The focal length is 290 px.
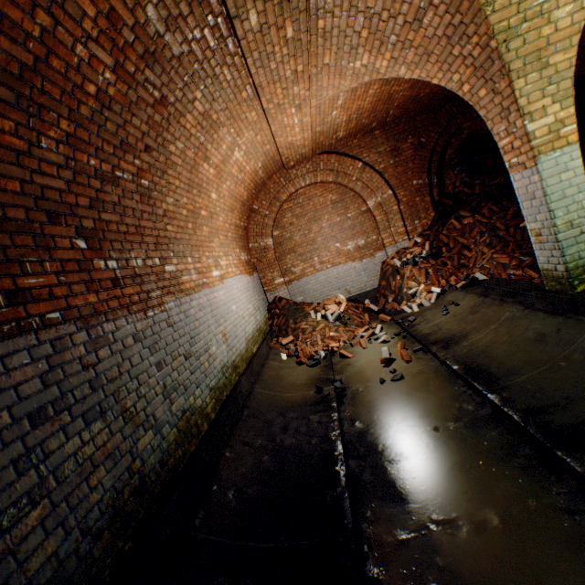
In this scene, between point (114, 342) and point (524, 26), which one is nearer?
point (114, 342)

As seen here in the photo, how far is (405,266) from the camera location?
25.2ft

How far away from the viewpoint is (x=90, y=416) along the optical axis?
209 centimetres

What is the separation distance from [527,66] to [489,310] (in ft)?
10.6

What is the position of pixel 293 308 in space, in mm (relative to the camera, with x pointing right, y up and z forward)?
(39, -453, 8289)

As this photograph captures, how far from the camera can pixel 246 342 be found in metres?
5.87

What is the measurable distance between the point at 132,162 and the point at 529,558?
4.61 m

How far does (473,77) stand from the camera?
3.49m

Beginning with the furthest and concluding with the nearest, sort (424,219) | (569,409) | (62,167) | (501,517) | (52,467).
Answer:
(424,219) → (569,409) → (62,167) → (501,517) → (52,467)

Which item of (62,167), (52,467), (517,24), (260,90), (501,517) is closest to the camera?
(52,467)

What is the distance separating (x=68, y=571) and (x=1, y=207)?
221 centimetres

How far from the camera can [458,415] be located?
323cm

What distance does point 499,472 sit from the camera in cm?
242

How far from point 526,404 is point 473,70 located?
3.74 meters

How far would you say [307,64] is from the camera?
4.12 meters

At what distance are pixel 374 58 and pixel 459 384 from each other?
4.60m

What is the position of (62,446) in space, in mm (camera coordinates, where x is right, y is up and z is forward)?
(-1445, -968, 1839)

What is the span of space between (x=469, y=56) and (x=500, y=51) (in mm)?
379

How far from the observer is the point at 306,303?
9211 mm

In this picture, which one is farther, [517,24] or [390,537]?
[517,24]

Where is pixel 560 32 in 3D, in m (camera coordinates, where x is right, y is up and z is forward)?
(2.73, 2.65, 2.98)

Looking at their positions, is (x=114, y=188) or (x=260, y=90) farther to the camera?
(x=260, y=90)

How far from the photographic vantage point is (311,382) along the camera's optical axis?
5.09 meters
